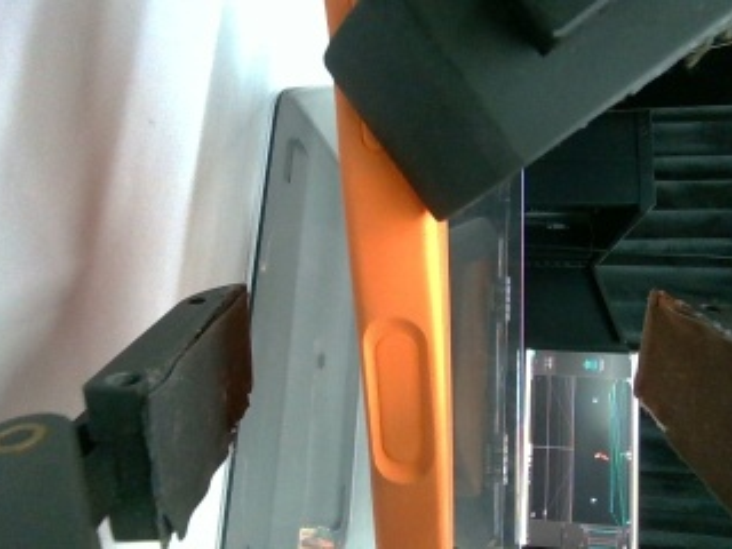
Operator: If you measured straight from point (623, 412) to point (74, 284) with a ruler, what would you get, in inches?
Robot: Approximately 63.0 in.
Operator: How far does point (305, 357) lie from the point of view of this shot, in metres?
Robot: Approximately 0.240 m.
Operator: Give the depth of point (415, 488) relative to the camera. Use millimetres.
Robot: Approximately 68 mm.
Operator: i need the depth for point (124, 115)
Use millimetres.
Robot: Approximately 126 mm.
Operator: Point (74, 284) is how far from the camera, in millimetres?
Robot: Approximately 112 mm.
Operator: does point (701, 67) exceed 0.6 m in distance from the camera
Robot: Yes.
